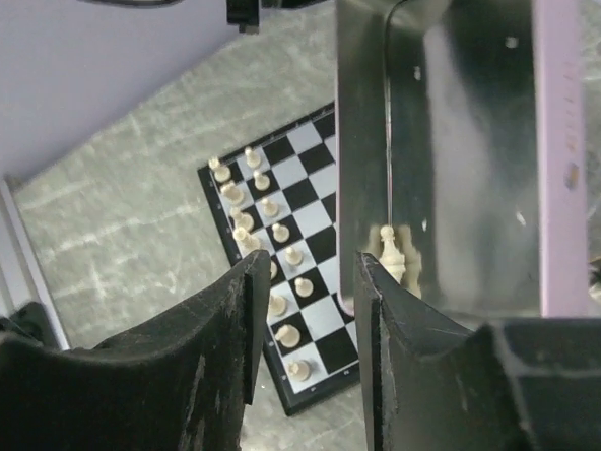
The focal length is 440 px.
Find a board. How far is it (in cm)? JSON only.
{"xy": [296, 150], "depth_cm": 48.5}
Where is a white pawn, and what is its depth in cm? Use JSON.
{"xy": [219, 169], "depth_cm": 48.0}
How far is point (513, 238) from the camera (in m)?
0.226
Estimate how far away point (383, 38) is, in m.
0.282
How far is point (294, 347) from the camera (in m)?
0.393
